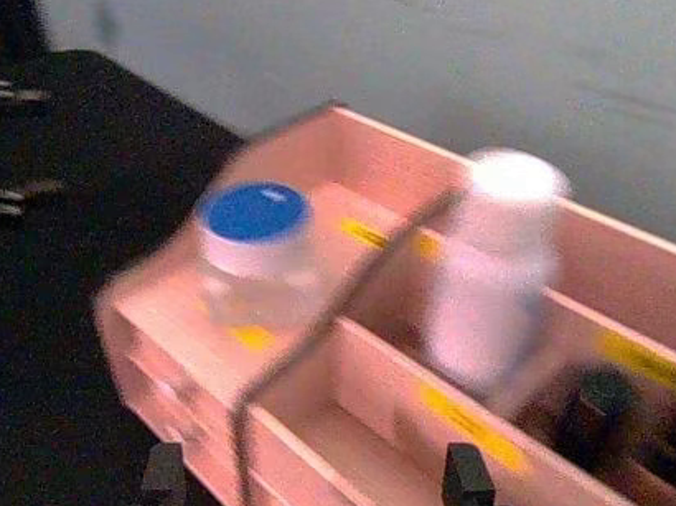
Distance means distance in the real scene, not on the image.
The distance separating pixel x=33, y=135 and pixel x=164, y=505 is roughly 0.625 m.
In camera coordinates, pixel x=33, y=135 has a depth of 0.666 m.
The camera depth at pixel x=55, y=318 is 0.448 m.
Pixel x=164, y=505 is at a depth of 0.140 m.
